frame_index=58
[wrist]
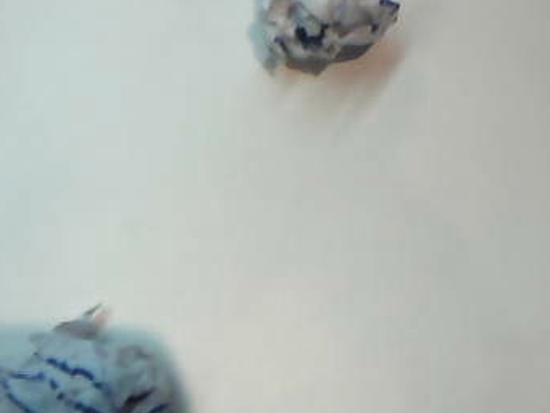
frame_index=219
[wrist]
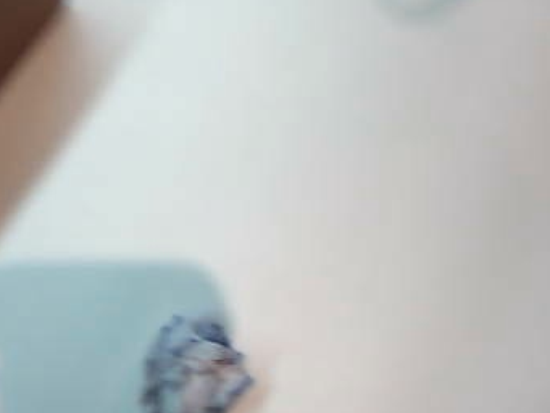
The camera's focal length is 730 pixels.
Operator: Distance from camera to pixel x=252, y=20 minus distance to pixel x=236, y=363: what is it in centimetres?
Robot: 5.3 centimetres.
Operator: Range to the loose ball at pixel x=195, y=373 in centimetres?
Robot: 21.1 centimetres.
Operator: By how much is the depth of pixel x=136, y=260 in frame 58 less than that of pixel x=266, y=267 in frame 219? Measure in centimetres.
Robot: 7.3 centimetres.
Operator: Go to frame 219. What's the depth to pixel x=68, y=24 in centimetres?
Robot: 25.9 centimetres.
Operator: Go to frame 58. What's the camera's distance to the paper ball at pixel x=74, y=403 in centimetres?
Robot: 13.2 centimetres.
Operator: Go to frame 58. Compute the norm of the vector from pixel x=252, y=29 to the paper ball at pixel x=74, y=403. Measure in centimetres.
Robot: 10.7 centimetres.
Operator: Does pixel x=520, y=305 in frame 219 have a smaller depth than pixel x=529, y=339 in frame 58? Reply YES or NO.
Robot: NO.
